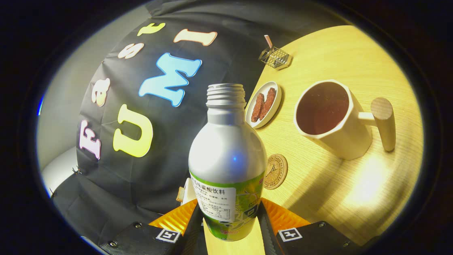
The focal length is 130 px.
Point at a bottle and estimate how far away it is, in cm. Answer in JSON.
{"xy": [227, 153], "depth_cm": 8.2}
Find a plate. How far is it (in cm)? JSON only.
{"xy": [270, 84], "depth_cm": 48.8}
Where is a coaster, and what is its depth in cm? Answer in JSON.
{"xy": [277, 163], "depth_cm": 33.3}
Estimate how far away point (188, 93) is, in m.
0.645
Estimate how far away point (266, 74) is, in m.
0.588
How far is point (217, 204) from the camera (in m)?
0.095
